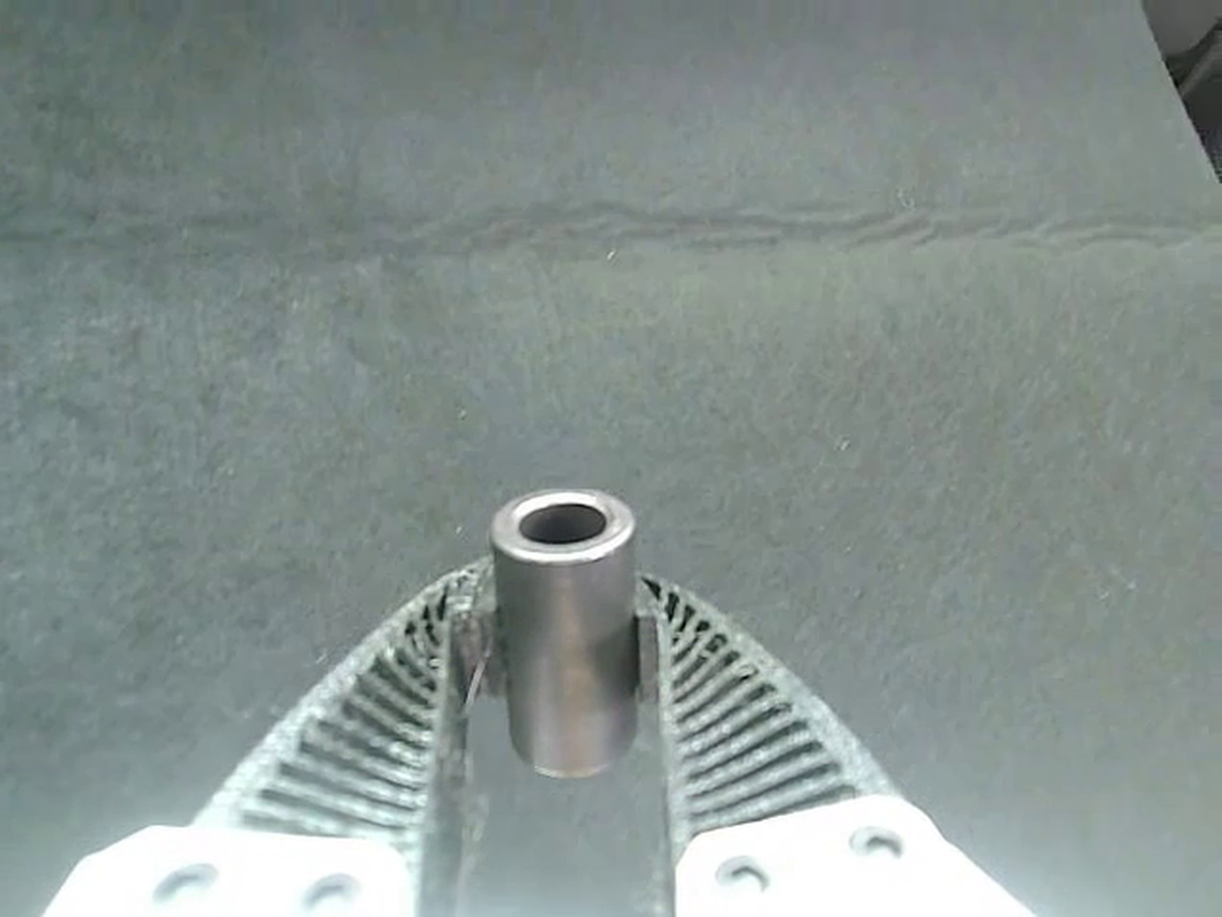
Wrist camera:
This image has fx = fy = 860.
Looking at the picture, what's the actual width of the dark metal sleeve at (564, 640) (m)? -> It's about 0.020 meters across.
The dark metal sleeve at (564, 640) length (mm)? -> Roughly 41 millimeters at its longest.
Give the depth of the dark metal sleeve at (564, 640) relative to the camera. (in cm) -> Somewhere near 11.3 centimeters.
